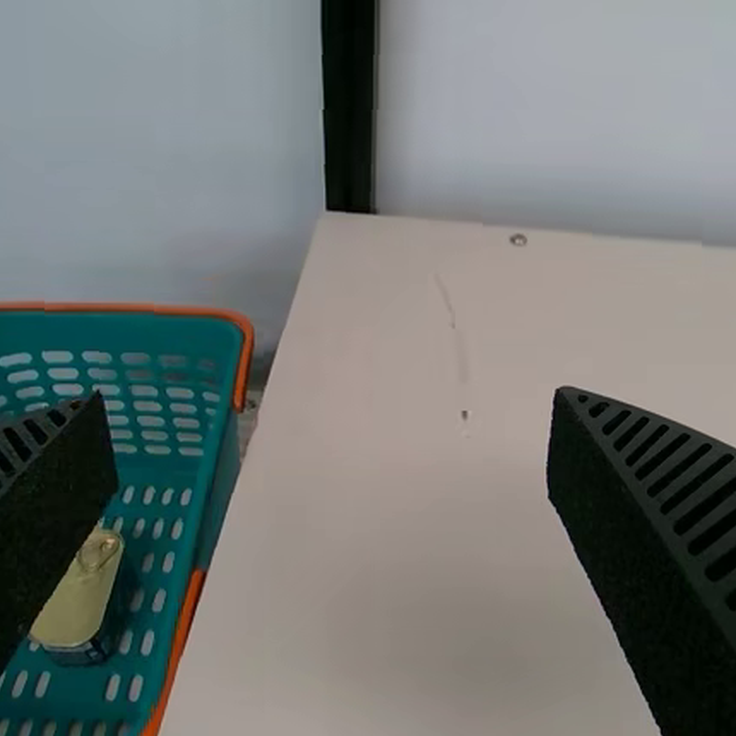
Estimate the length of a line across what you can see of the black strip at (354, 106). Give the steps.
Real size ≈ 4.0 cm
Endpoints: (324, 106), (375, 106)
Size in pixels = 375 - 324 = 51 px
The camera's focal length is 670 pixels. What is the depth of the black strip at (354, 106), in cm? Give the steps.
Depth = focal length × real size / size in pixels = 670 × 4.0 / 51 = 52.5 cm
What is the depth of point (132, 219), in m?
0.654
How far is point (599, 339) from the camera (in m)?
0.474
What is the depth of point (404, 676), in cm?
31.0
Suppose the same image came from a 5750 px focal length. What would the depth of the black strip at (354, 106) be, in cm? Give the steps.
Depth = focal length × real size / size in pixels = 5750 × 4.0 / 51 = 451.0 cm
